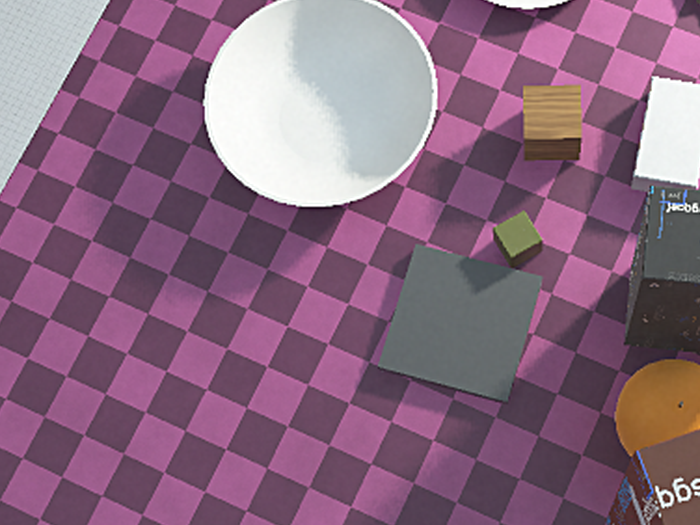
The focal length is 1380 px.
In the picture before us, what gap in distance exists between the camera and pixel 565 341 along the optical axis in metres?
0.989

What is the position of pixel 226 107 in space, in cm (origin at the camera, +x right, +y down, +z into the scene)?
(-9.3, -11.7, 105.0)

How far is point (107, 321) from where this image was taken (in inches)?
40.82

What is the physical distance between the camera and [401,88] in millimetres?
1052

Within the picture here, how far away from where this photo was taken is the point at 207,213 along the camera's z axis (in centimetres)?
105.4

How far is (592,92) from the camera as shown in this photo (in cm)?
104.6

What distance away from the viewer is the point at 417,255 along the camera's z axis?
1.012 meters

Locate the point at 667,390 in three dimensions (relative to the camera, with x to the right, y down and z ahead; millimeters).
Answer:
(209, 84, 897)

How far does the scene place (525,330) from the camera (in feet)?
3.230

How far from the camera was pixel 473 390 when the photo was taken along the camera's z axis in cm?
97.6
